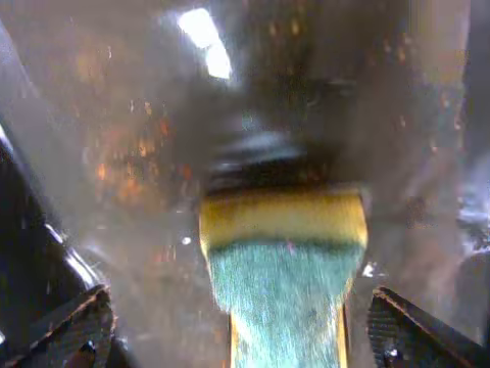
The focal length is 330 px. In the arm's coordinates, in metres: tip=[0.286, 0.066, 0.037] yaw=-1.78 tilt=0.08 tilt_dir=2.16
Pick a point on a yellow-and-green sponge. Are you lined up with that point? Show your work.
Yellow-and-green sponge: at (283, 267)
Where the gripper would land: (240, 271)
Gap right in the picture ~ 0.014 m
Gap up in the picture ~ 0.003 m
Picture right, in the arm's axes = (cos(yaw), sin(yaw)) = (cos(-1.78), sin(-1.78)) = (-0.208, -0.978)
Picture up, in the arm's axes = (-sin(yaw), cos(yaw)) = (0.978, -0.208)
Move = gap right * picture right + gap up * picture up = 0.014 * (-0.208, -0.978) + 0.003 * (0.978, -0.208) = (0.000, -0.014) m
Goal = tip + move = (0.286, 0.066) + (0.000, -0.014) = (0.286, 0.052) m
Distance to move = sqrt(0.000**2 + (-0.014)**2) = 0.014 m
Lined up (within 0.02 m)? 0.014 < 0.02, so yes
